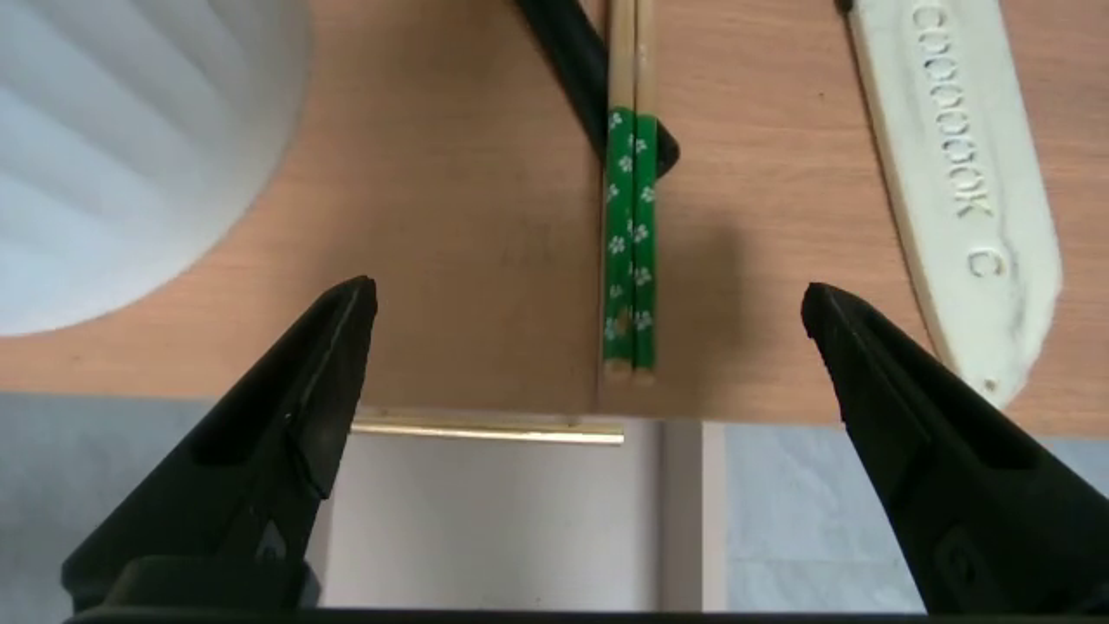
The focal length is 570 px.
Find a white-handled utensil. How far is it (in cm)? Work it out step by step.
Pixel: (962, 191)
Edge pixels: (893, 213), (1041, 177)
Apparent size = sqrt((1041 - 893)^2 + (213 - 177)^2) = 152 px
True size ≈ 4.8 cm
Distance from the camera = focal length * true size / apparent size = 570 * 4.8 / 152 = 18.0 cm
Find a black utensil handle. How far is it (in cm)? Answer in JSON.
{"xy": [564, 63], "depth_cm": 19.3}
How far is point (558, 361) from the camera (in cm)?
18.0
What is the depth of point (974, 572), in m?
0.078
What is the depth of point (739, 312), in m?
0.185
